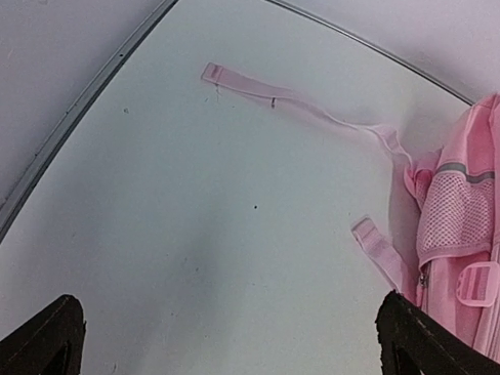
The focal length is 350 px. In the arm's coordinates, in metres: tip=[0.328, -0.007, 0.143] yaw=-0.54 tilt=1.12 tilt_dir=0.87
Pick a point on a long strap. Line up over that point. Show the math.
Long strap: pixel (258, 88)
Spot straight below the gripper: (171, 342)
Error right in the image ≈ 0.069 m
Error up in the image ≈ 0.247 m
Image right, in the arm's axes = (cos(yaw), sin(yaw)) = (cos(-0.54), sin(-0.54)) = (0.858, -0.514)
Image up, in the arm's axes = (-sin(yaw), cos(yaw)) = (0.514, 0.858)
Move = error right × image right + error up × image up = 0.069 × (0.858, -0.514) + 0.247 × (0.514, 0.858) = (0.186, 0.176) m
Goal = tip + move = (0.328, -0.007) + (0.186, 0.176) = (0.514, 0.169) m
Distance to move = √(0.186² + 0.176²) = 0.256 m
Lined up already (within 0.02 m)? 0.256 ≥ 0.02, so no
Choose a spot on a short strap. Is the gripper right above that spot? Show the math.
Short strap: pixel (377, 251)
Spot straight below the gripper: (171, 342)
Error right in the image ≈ 0.178 m
Error up in the image ≈ 0.077 m
Image right, in the arm's axes = (cos(yaw), sin(yaw)) = (cos(-0.54), sin(-0.54)) = (0.858, -0.514)
Image up, in the arm's axes = (-sin(yaw), cos(yaw)) = (0.514, 0.858)
Move = error right × image right + error up × image up = 0.178 × (0.858, -0.514) + 0.077 × (0.514, 0.858) = (0.192, -0.025) m
Goal = tip + move = (0.328, -0.007) + (0.192, -0.025) = (0.520, -0.032) m
Distance to move = √(0.192² + (-0.025)²) = 0.194 m
Lined up (within 0.02 m)? 0.194 ≥ 0.02, so no
